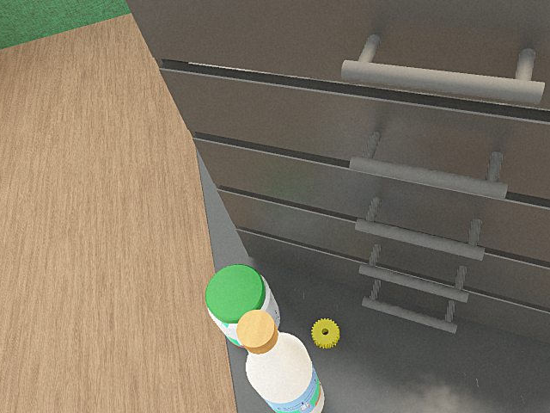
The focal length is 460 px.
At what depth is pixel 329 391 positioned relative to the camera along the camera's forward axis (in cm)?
53.9

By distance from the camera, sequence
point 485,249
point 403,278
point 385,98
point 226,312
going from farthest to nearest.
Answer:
point 226,312
point 403,278
point 485,249
point 385,98

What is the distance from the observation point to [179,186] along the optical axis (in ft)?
6.70

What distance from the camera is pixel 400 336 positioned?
0.56m

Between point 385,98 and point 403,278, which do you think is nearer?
point 385,98

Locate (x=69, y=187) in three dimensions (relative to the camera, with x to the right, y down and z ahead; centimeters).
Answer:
(-95.8, -9.0, 216.9)

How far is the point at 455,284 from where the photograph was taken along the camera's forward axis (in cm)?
44.5

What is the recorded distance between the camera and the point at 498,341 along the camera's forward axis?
534 millimetres

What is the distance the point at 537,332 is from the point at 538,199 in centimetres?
23.1

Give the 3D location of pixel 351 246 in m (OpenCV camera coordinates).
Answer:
(0.085, 0.045, 0.512)

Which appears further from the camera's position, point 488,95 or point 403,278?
point 403,278

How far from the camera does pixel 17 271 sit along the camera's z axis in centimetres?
193.9

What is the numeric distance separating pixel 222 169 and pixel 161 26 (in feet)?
0.56

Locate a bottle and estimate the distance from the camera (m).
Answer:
[279, 366], 0.391 m

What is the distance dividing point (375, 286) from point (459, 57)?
334 millimetres

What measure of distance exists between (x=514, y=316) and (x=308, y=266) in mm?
245

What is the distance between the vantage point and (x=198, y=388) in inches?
59.66

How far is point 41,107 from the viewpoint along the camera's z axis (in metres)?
2.57

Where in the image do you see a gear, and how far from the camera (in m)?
(325, 338), 0.563 m

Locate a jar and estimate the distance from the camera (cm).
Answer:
[238,298], 52.6 cm
